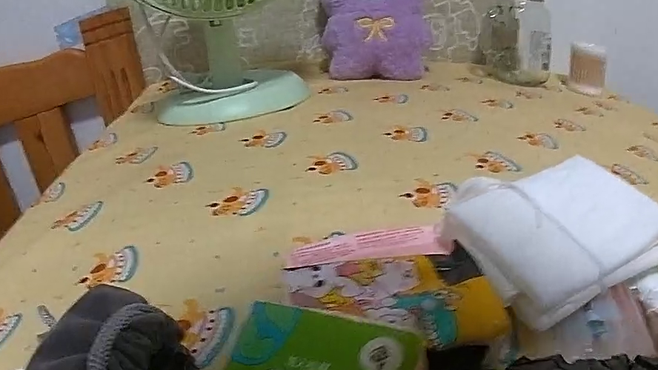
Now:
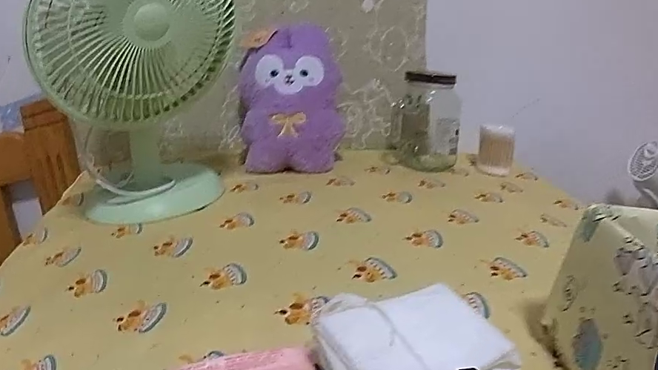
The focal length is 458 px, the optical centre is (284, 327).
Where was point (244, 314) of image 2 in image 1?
[363, 196]
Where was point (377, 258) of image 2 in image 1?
[496, 152]
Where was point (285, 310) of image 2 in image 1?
[410, 194]
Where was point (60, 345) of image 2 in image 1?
[142, 235]
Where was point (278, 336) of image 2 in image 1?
[408, 217]
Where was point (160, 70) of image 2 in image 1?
out of view
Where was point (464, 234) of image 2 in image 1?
[576, 140]
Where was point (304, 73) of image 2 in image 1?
out of view
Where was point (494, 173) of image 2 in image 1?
[586, 93]
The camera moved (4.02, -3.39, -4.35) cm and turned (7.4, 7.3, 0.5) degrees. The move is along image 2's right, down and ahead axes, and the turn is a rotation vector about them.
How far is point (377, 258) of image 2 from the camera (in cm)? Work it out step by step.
Same point in image 1: (496, 152)
Lens distortion: too large to triangulate
Depth ≈ 37.7 cm
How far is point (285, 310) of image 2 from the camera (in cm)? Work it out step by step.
Same point in image 1: (410, 194)
Lens distortion: too large to triangulate
Depth ≈ 31.7 cm
